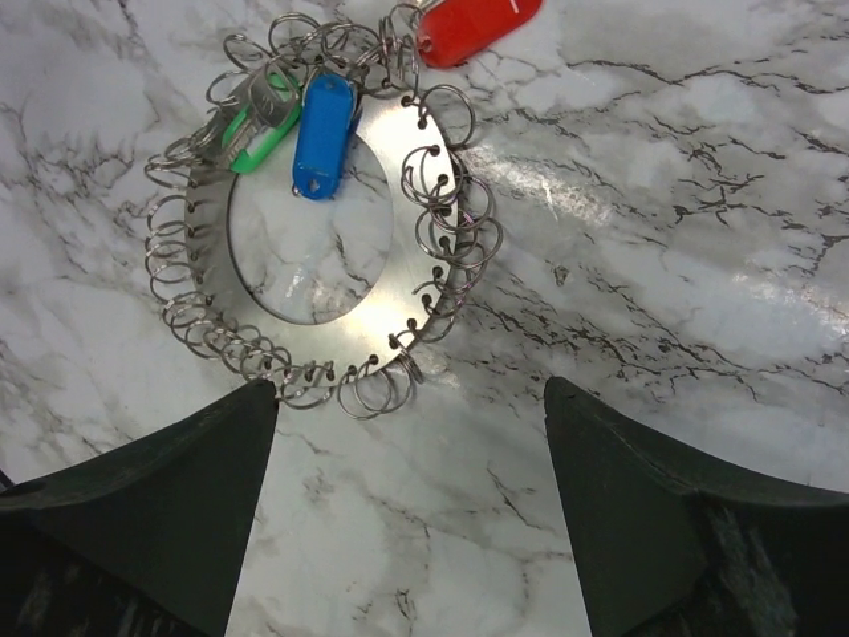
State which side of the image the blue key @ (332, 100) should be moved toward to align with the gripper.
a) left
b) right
b
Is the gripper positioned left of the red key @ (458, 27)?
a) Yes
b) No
a
